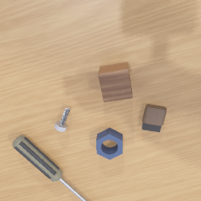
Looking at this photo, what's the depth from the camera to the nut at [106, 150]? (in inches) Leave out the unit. 13.5
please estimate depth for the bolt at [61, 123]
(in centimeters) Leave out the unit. 33.1
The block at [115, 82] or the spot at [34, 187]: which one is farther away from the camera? spot at [34, 187]
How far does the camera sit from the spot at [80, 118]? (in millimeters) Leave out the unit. 338
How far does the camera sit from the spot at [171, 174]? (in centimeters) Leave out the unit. 36.0
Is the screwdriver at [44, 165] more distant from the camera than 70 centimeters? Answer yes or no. No.
